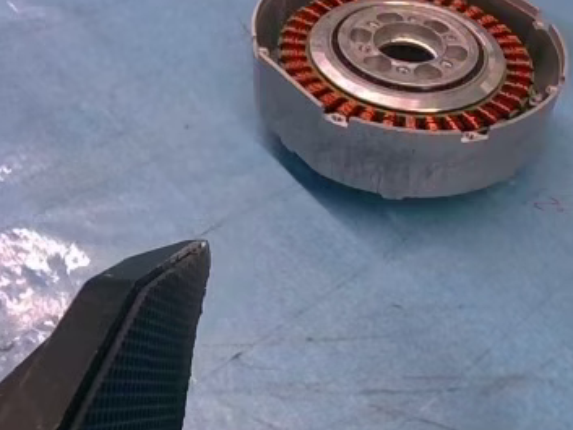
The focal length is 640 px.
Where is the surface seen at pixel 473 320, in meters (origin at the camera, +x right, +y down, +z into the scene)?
(0.051, 0.029, 0.172)

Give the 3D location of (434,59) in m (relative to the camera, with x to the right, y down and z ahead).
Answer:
(0.046, -0.049, 0.196)

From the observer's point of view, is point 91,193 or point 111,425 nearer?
point 111,425

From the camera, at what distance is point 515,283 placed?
181 millimetres

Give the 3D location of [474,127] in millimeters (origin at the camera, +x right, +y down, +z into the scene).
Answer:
(54, -25, 178)

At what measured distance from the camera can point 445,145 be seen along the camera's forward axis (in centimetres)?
17.0

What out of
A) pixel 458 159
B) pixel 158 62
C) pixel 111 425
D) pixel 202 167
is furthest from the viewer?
pixel 158 62

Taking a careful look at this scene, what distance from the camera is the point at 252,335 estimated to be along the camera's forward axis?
165 mm

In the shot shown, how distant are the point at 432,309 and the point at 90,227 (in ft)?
0.324

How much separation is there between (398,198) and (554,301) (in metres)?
0.053

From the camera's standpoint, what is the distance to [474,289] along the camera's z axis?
0.178 m

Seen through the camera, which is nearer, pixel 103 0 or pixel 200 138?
pixel 200 138

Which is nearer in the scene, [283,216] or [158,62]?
[283,216]

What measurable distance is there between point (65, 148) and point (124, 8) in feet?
0.265

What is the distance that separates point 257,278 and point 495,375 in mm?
68

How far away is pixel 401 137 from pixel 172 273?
96 millimetres

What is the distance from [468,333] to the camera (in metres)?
0.169

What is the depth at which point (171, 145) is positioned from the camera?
0.693 feet

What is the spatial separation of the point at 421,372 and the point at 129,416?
103 millimetres

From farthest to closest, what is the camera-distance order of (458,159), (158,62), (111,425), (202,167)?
(158,62) > (202,167) > (458,159) > (111,425)

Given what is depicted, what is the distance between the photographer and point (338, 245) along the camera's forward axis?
0.605ft

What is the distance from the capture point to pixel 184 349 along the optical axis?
96 mm

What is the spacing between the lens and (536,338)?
16.9 cm
